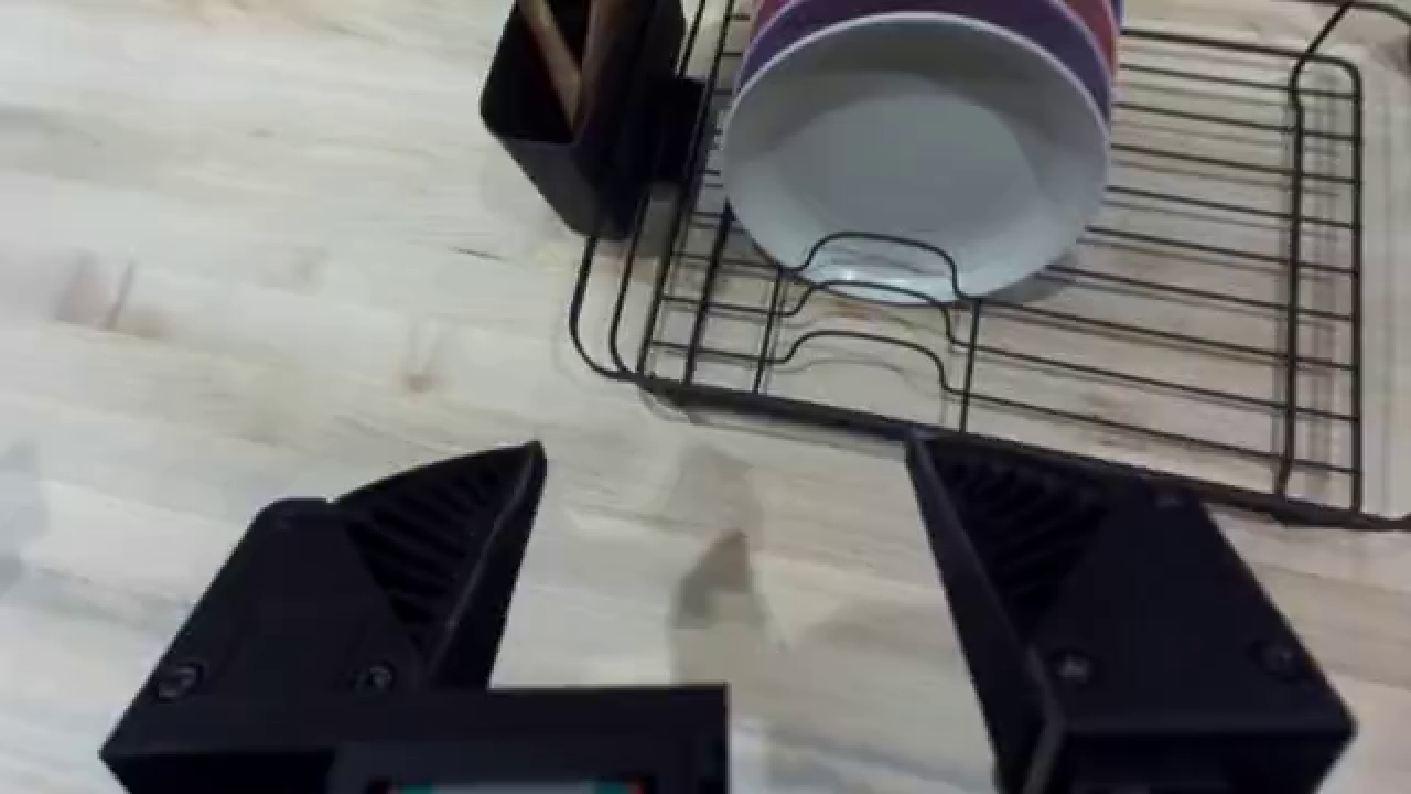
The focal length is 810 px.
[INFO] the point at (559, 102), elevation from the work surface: 87 mm
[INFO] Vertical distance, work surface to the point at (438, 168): 0 mm
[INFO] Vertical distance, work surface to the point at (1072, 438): 0 mm
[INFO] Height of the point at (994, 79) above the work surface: 131 mm
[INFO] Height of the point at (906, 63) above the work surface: 134 mm
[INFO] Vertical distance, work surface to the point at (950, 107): 114 mm
